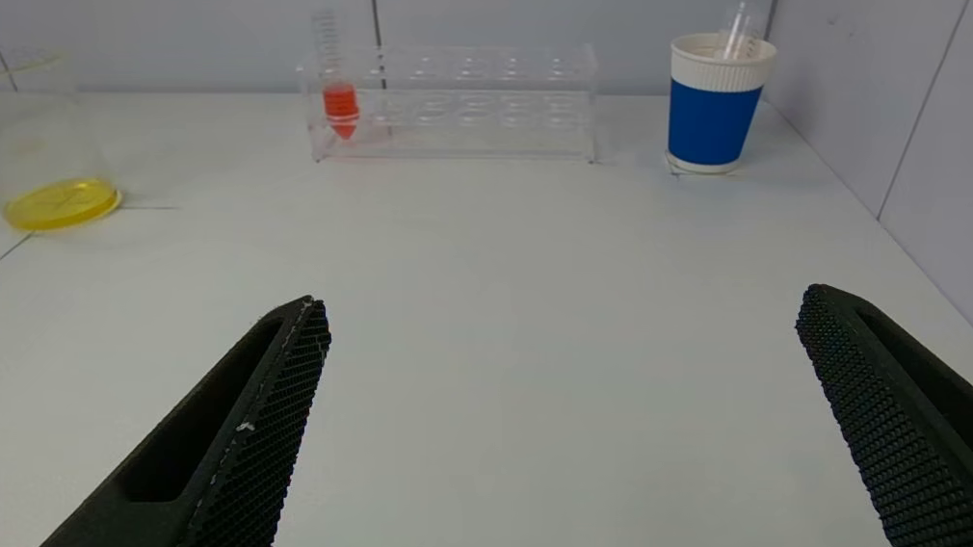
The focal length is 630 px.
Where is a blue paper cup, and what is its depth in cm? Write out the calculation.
Position in the image: (718, 84)
Edges: (670, 101), (756, 104)
Apparent span = sqrt((756 - 670)^2 + (104 - 101)^2) = 86 px
True span ≈ 6.3 cm
Depth = focal length * true span / apparent span = 630 * 6.3 / 86 = 46.2 cm
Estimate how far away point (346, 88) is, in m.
0.506
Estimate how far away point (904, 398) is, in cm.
9.1
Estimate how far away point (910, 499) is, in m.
0.088
